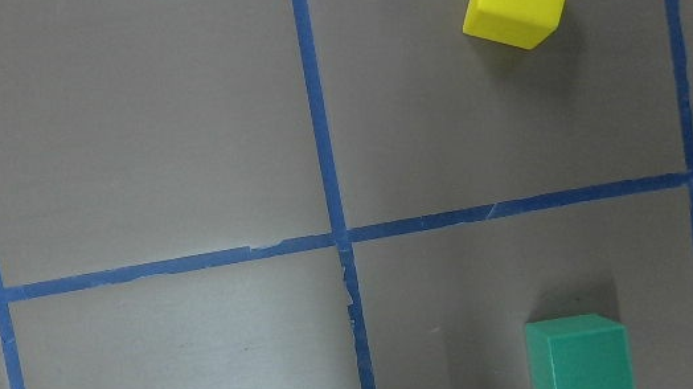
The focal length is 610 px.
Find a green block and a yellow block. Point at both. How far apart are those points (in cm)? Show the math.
Green block: at (581, 369), depth ≈ 36.8 cm
Yellow block: at (516, 3), depth ≈ 35.5 cm
Gap in the image plane ≈ 21.9 cm
Depth gap = 36.8 - 35.5 = 1.3 cm
Distance = √(gap in the image plane² + depth gap²) = √(21.9² + 1.3²) = 21.9 cm
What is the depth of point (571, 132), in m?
0.41
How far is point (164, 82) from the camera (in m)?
0.41
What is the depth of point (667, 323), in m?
0.42
